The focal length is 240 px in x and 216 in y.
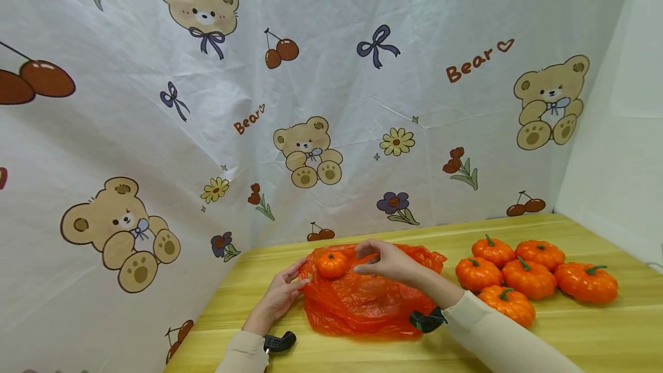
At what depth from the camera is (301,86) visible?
0.62 metres

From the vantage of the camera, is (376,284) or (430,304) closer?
(430,304)

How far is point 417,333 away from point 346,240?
366 millimetres

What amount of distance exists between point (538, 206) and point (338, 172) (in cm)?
58.1

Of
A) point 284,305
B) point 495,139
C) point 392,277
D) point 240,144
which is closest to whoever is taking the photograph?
point 392,277

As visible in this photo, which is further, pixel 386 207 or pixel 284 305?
pixel 386 207

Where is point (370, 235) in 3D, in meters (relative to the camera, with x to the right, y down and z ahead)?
(0.130, 0.172, 0.759)

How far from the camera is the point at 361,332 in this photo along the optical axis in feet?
1.53

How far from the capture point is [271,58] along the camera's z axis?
59.8 cm

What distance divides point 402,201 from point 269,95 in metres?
0.50

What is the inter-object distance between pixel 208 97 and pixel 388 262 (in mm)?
626

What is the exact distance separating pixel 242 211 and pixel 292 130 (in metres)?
0.35

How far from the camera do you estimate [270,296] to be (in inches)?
20.55

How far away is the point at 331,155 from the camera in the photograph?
71.1cm

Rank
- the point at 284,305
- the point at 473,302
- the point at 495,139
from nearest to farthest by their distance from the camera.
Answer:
the point at 473,302
the point at 284,305
the point at 495,139

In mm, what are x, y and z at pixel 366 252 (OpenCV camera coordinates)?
(84, 163, 538)

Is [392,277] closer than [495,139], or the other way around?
[392,277]

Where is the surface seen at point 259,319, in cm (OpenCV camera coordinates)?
(-14.0, 30.0, 49.3)

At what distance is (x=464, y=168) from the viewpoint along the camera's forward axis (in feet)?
2.19

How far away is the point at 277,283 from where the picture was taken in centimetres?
56.9

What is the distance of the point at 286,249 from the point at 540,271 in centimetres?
67.3

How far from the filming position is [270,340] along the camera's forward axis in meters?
0.47

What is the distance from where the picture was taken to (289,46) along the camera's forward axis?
0.58 m
